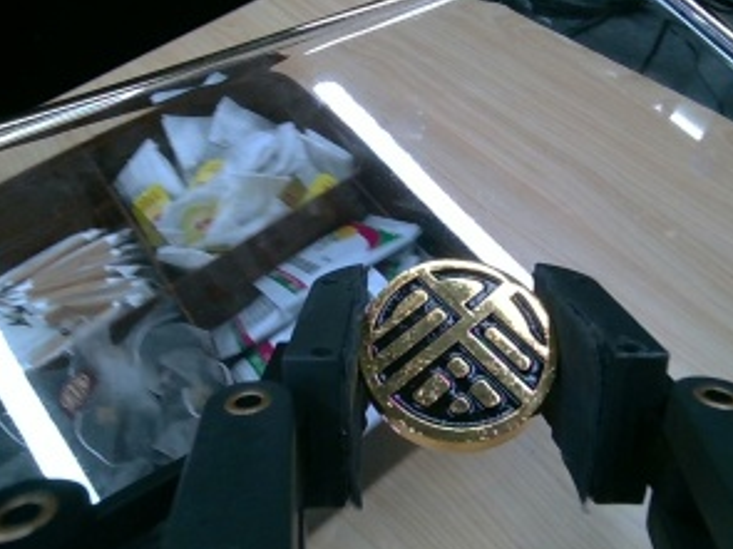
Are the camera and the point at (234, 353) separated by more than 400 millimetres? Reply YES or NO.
NO.
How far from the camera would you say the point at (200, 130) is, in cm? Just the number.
35.1
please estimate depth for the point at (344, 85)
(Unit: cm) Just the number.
43.3
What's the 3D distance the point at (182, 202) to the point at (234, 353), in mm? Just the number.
100
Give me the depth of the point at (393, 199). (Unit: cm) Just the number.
30.9
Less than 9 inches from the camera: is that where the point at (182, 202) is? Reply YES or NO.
NO.
